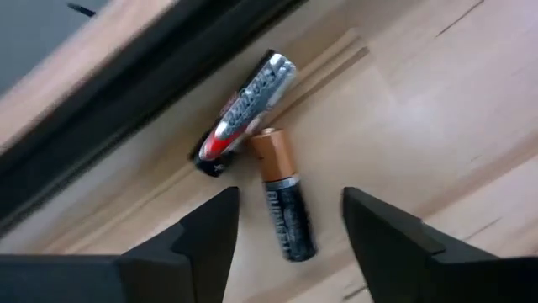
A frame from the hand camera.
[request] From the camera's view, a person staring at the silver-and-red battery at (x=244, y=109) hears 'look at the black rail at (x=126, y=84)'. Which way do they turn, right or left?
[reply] left
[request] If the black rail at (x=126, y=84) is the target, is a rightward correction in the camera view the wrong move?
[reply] yes
